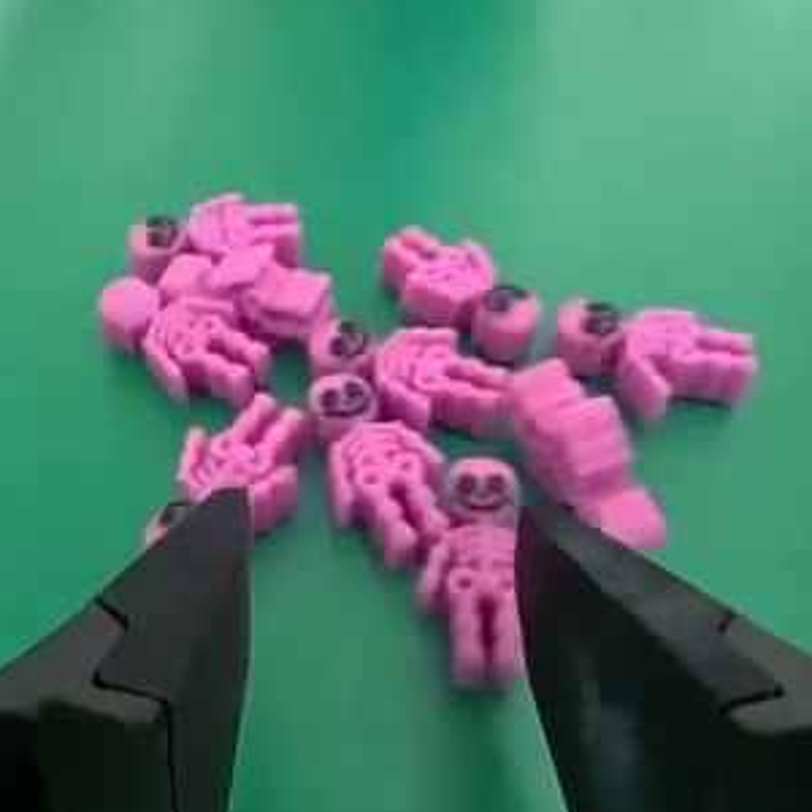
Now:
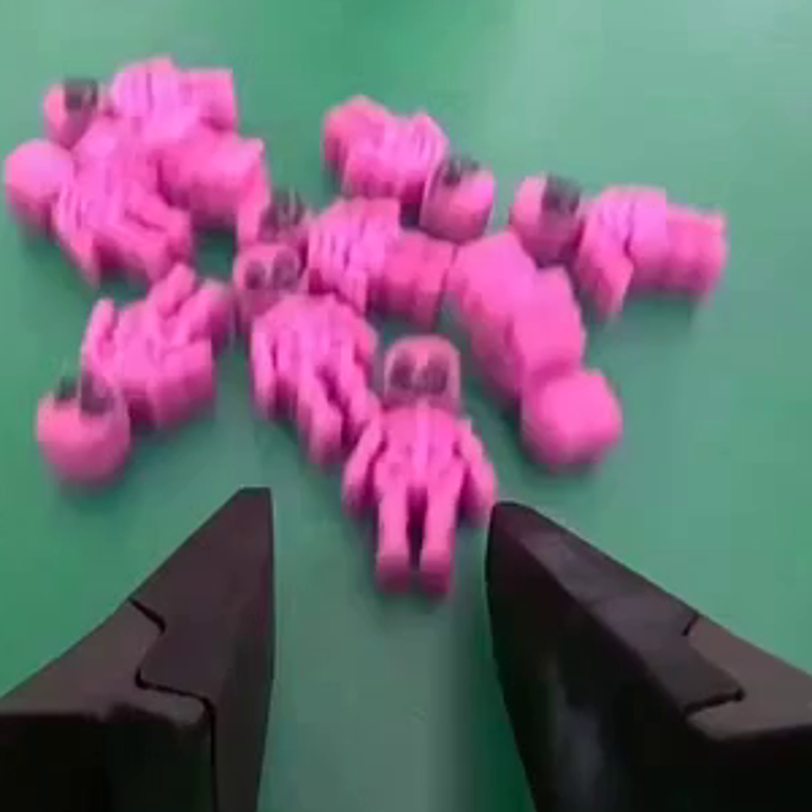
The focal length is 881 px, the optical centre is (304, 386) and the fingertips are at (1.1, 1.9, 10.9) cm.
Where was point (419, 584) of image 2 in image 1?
[492, 683]
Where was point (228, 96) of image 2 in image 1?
[295, 230]
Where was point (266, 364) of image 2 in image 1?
[344, 485]
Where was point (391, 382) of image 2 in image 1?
[456, 501]
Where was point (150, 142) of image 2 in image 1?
[227, 276]
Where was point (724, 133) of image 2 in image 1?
[746, 249]
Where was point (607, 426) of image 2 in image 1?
[654, 531]
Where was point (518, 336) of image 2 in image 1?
[568, 451]
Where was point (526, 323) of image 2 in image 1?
[575, 438]
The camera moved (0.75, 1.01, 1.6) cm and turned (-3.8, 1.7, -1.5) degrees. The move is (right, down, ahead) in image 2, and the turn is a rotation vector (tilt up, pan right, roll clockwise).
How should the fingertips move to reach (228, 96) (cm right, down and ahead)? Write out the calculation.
Match in image 1: (295, 230)
Lens distortion: small
Without the rotation = (295, 230) rotated by (3.8, -1.7, 1.5) degrees = (273, 168)
Disparity in y = 168 - 96 = 72 px
Pixels from centre = 168 - 386 = -218 px
Depth = (focal length × move down - pixels from centre × move ahead) / disparity = (881 × 1.01 - (-218) × 1.6) / 72 = (889.81 - (-348.8)) / 72 = 1238.61 / 72 = 17.2 cm
Right of the camera = (x - centre x) × depth / focal length = (228 - 304) × 17.2 / 881 = -1.5 cm
Down from the camera = (y - centre y) × depth / focal length = (96 - 386) × 17.2 / 881 = -5.7 cm
Offset = (right, down, depth) - fingertips = (-1.5, -5.7, 17.2) - (1.1, 1.9, 10.9) = (-2.6, -7.6, 6.3) cm
Between the fingers? no
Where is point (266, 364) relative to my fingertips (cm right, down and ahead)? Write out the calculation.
Match in image 1: (344, 485)
Lens distortion: small
Without the rotation = (344, 485) rotated by (3.8, -1.7, 1.5) degrees = (316, 427)
Disparity in y = 427 - 364 = 63 px
Pixels from centre = 427 - 386 = 41 px
Depth = (focal length × move down - pixels from centre × move ahead) / disparity = (881 × 1.01 - 41 × 1.6) / 63 = (889.81 - 65.6) / 63 = 824.21 / 63 = 13.1 cm
Right of the camera = (x - centre x) × depth / focal length = (266 - 304) × 13.1 / 881 = -0.6 cm
Down from the camera = (y - centre y) × depth / focal length = (364 - 386) × 13.1 / 881 = -0.3 cm
Offset = (right, down, depth) - fingertips = (-0.6, -0.3, 13.1) - (1.1, 1.9, 10.9) = (-1.7, -2.2, 2.2) cm
Between the fingers? no
